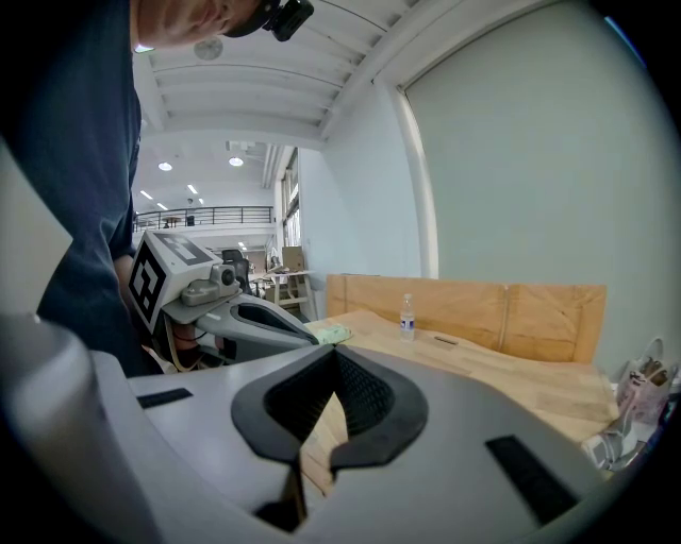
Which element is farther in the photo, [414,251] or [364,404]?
[414,251]

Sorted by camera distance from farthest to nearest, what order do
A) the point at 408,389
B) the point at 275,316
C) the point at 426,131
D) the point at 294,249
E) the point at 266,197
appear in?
1. the point at 266,197
2. the point at 294,249
3. the point at 426,131
4. the point at 275,316
5. the point at 408,389

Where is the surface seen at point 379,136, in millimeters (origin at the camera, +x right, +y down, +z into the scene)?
(317, -1092, 1086)

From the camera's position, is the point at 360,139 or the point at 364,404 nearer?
the point at 364,404

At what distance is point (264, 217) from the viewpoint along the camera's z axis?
6432 millimetres

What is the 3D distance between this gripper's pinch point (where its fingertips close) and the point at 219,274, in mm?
132

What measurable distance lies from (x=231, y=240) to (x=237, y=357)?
7.53 meters

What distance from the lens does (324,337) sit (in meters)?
0.73

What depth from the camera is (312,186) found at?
95.36 inches

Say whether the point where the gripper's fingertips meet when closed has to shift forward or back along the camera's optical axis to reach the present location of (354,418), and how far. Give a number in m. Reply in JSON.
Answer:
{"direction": "back", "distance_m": 0.029}

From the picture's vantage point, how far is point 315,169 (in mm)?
2277

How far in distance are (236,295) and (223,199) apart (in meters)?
7.68

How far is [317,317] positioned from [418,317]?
4.555ft

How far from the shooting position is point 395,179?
1.02 meters

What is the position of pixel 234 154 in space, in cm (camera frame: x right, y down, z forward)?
(-411.5, -444.7, 478.5)

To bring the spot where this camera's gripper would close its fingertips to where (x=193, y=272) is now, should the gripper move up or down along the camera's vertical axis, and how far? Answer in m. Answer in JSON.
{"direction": "up", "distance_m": 0.050}

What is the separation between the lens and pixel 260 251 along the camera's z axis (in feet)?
21.09

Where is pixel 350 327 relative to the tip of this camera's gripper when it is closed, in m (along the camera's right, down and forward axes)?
(0.067, 0.310, 0.848)

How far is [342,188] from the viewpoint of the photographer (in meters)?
1.66

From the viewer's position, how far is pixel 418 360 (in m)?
0.55

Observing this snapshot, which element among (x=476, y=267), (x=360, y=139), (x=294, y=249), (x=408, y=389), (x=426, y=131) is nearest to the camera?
(x=408, y=389)

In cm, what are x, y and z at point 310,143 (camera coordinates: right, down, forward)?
(-42.6, -174.3, 189.0)

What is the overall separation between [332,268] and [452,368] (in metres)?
1.63

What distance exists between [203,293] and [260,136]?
2.39 metres

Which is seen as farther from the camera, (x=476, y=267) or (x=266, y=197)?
(x=266, y=197)

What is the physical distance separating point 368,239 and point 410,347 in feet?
3.02

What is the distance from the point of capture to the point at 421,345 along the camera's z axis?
2.132 feet
